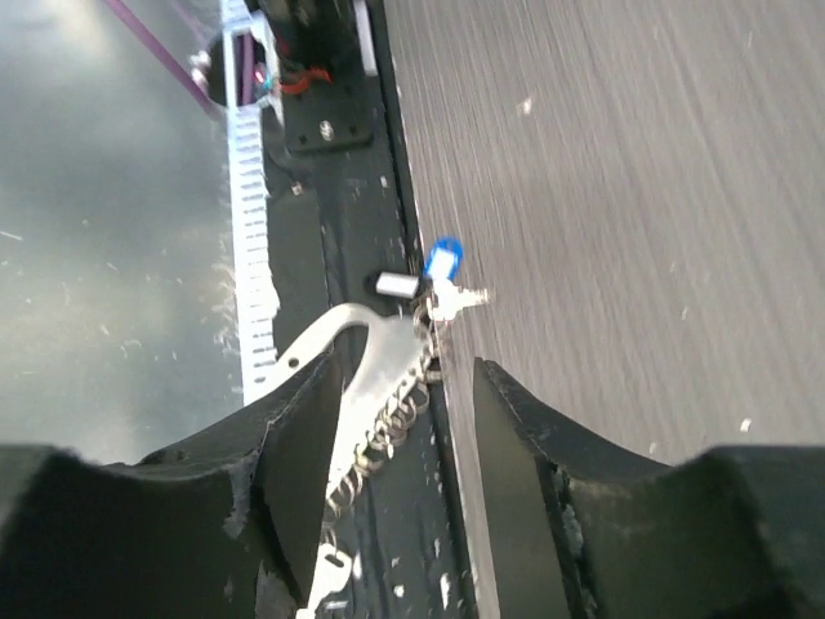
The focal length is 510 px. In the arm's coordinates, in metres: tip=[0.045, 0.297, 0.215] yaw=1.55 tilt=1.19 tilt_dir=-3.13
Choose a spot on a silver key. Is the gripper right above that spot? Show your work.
Silver key: at (333, 568)
Going straight down, the gripper lands at: (436, 428)
Offset right in the image ≈ -0.065 m
Offset up in the image ≈ -0.086 m
Image right, in the arm's axes = (cos(yaw), sin(yaw)) = (cos(1.55), sin(1.55)) = (0.021, 1.000)
Image up, in the arm's axes = (-sin(yaw), cos(yaw)) = (-1.000, 0.021)
Move = offset right · image right + offset up · image up = -0.065 · (0.021, 1.000) + (-0.086) · (-1.000, 0.021) = (0.085, -0.067) m
New position = tip + move = (0.045, 0.297) + (0.085, -0.067) = (0.130, 0.230) m
Length of the move = √(0.085² + (-0.067)²) = 0.108 m
Lined up (within 0.02 m)? 0.108 ≥ 0.02, so no
